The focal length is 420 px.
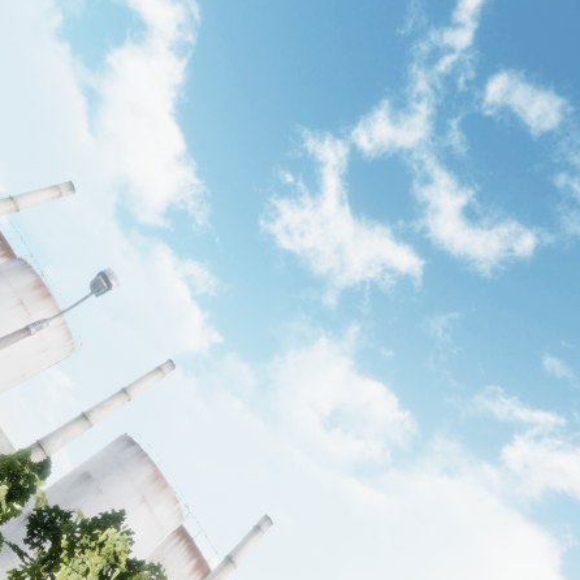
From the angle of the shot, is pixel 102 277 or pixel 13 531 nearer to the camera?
pixel 102 277

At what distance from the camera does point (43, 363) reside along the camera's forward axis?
158 ft

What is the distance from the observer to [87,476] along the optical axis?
47.2 meters

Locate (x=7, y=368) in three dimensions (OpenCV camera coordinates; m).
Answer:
(-29.64, 8.13, 44.52)

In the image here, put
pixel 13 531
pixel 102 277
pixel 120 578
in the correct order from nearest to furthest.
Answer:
pixel 102 277, pixel 120 578, pixel 13 531

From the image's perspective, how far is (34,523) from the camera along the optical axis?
72.6ft

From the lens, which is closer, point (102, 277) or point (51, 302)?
point (102, 277)

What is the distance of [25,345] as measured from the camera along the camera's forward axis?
44961 millimetres

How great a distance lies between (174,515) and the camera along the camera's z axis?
4929 cm

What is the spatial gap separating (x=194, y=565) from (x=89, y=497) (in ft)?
158

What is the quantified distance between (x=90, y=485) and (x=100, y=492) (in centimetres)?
148

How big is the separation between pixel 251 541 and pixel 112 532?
37.8 m

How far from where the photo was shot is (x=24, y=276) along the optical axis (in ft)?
151

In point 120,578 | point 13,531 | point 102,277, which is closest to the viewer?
point 102,277

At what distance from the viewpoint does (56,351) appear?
4832 cm

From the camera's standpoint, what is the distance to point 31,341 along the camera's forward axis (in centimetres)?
4534

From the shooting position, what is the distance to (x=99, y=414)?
157 ft

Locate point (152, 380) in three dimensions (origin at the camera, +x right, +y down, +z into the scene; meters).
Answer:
(-16.99, 11.04, 52.12)

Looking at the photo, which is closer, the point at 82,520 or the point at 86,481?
the point at 82,520

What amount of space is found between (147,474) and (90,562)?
29.0 meters

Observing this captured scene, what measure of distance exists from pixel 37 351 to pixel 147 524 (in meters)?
22.4

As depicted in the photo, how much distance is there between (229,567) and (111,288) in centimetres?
5293

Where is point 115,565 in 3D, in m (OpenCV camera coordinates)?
(-8.83, 13.79, 21.66)
